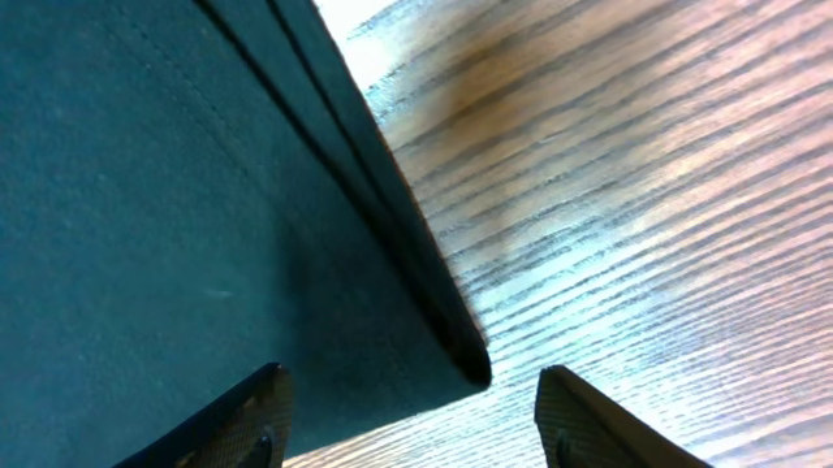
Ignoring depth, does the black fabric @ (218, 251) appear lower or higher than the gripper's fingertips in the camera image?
higher

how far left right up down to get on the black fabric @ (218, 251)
5.5 cm to the left, 1.7 cm up

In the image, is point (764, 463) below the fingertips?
yes

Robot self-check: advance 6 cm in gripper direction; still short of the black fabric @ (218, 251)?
no

